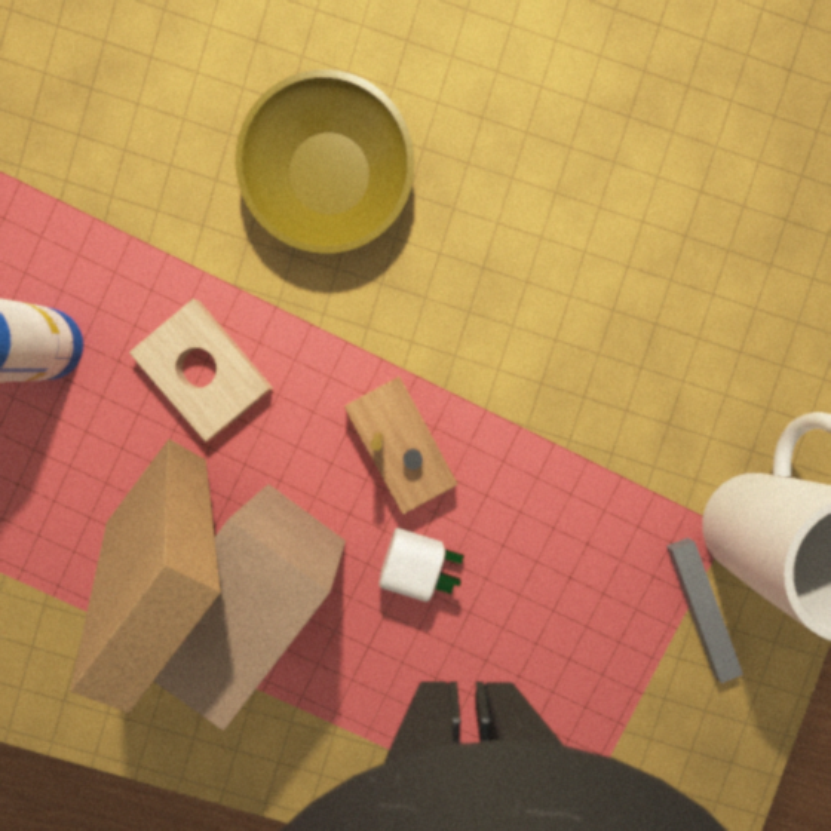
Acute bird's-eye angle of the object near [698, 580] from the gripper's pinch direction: 68 degrees
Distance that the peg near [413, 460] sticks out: 0.010m
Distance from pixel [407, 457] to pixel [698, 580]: 0.220m
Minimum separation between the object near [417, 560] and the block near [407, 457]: 0.013m
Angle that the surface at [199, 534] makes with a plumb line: 0 degrees
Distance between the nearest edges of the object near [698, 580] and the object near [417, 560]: 0.142m
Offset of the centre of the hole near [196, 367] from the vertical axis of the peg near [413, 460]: 0.153m
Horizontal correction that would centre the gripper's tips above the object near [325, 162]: 0.209m
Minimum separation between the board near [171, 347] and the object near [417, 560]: 0.126m
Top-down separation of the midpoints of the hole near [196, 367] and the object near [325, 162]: 0.154m
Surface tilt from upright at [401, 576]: 88 degrees
